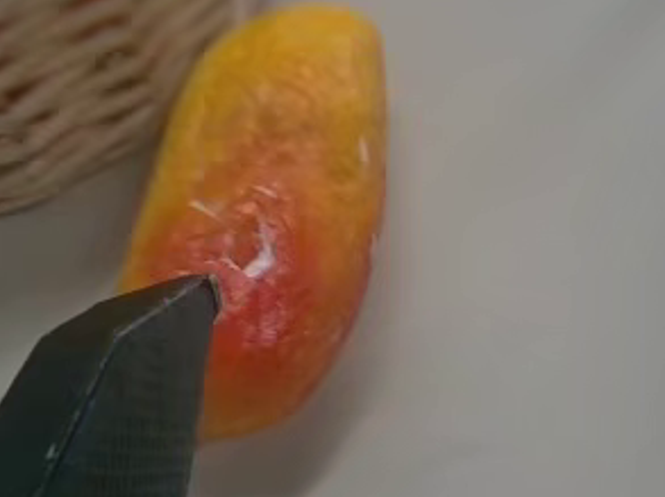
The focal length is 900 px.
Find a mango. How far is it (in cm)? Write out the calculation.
Location: (268, 182)
Endpoints: (150, 186), (371, 255)
Span in the image = √((371 − 150)² + (255 − 186)²) = 232 px
Physical span ≈ 4.9 cm
Depth = focal length × physical span / span in the image = 900 × 4.9 / 232 = 19.0 cm
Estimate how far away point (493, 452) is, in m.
0.181
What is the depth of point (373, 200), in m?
0.196
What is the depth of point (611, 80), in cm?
24.2
